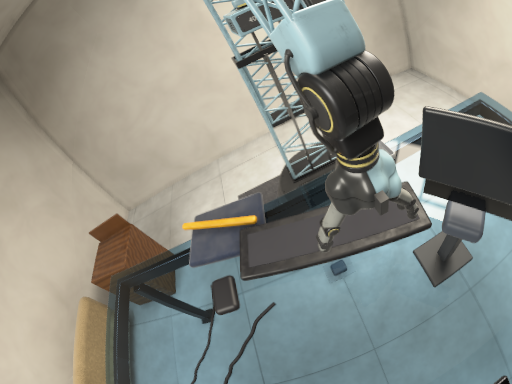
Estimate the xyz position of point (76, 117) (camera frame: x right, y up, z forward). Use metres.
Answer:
(-1.714, 0.711, 1.703)

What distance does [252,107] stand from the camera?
6.986 ft

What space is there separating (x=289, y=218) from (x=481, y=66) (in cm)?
216.5

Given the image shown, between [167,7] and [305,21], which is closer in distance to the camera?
[305,21]

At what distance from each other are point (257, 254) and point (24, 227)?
1892 mm

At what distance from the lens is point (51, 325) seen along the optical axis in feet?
3.389

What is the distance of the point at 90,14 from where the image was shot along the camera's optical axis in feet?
3.801

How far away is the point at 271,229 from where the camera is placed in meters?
0.641

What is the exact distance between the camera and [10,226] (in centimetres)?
104.3

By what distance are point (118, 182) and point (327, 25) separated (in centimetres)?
268.2

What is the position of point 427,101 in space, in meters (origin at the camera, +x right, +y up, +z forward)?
(1.605, 0.847, 1.672)

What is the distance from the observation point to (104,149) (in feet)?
6.611

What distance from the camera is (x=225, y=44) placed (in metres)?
1.672

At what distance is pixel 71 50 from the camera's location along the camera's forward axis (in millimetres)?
1293

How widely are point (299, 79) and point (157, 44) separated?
6.230 feet

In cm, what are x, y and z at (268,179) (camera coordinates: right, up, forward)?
(10.2, 10.2, 191.8)

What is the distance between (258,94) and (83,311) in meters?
1.800

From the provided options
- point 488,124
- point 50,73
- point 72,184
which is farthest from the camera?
point 72,184

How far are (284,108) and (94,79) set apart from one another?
173.2cm

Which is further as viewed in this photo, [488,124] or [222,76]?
[222,76]

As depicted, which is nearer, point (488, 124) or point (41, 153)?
point (488, 124)

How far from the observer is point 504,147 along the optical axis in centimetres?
16.1

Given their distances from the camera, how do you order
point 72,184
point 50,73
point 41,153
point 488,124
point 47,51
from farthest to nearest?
1. point 72,184
2. point 41,153
3. point 50,73
4. point 47,51
5. point 488,124
